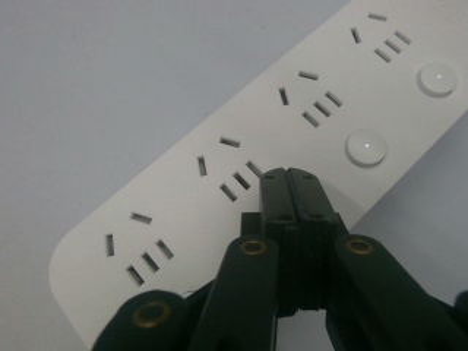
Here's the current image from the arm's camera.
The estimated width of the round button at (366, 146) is 1.4 cm.
